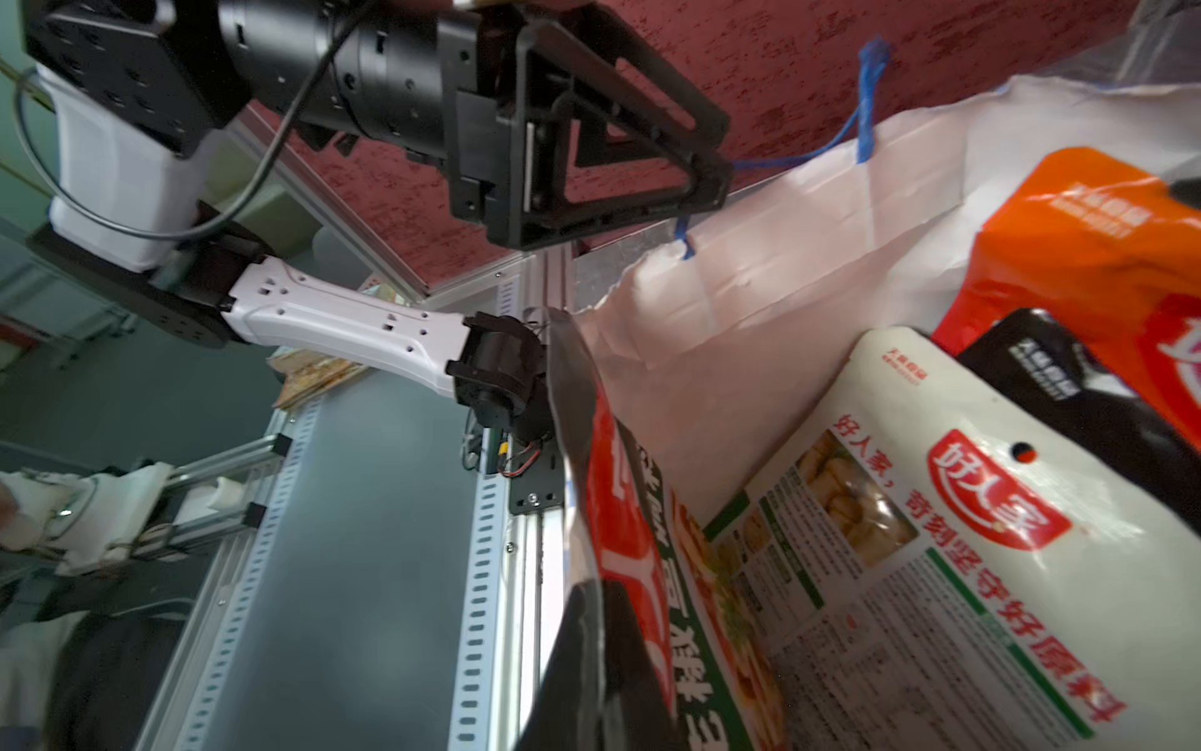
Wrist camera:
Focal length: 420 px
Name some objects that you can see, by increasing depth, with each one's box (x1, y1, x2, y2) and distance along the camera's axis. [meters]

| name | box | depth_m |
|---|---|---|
| white food pouch | [704, 328, 1201, 750] | 0.205 |
| white paper bag | [577, 76, 1201, 524] | 0.206 |

